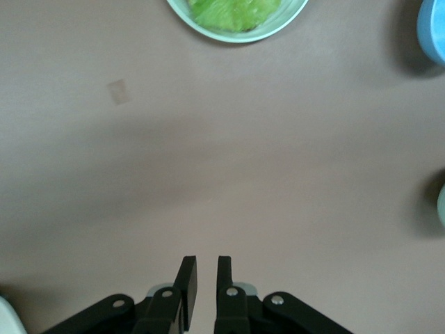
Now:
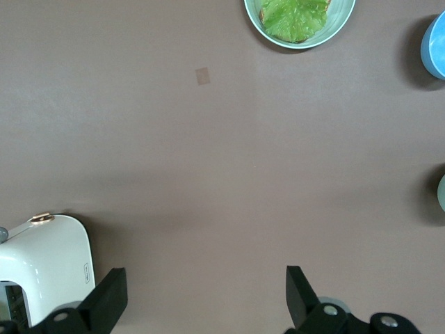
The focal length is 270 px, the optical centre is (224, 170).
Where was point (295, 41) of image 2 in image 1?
[241, 30]
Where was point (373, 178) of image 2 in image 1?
[359, 196]
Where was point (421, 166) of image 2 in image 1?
[418, 175]
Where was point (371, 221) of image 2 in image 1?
[359, 244]
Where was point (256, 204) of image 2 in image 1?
[219, 244]
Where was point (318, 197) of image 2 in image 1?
[293, 226]
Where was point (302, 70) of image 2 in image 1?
[257, 69]
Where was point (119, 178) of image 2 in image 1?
[37, 236]
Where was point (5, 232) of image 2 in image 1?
out of view
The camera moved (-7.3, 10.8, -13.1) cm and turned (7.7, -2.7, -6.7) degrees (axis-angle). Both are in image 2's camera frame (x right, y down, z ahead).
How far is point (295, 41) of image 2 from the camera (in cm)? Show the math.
Match in image 1: (241, 30)
Lens distortion: small
Without the rotation = (241, 30) rotated by (-7.7, 2.7, 6.7) degrees = (266, 76)
Disparity in y = 76 - 41 = 35 px
Pixels from centre = 76 - 170 = -94 px
Depth = (focal length * move down - pixels from centre * move ahead) / disparity = (270 * 10.8 - (-94) * (-13.1)) / 35 = (2916 - 1231.4) / 35 = 1684.6 / 35 = 48.1 cm
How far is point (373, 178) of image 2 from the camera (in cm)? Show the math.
Match in image 1: (359, 196)
Lens distortion: small
Without the rotation = (359, 196) rotated by (-7.7, 2.7, 6.7) degrees = (373, 252)
Disparity in y = 252 - 178 = 74 px
Pixels from centre = 252 - 170 = 82 px
Depth = (focal length * move down - pixels from centre * move ahead) / disparity = (270 * 10.8 - 82 * (-13.1)) / 74 = (2916 - (-1074.2)) / 74 = 3990.2 / 74 = 53.9 cm
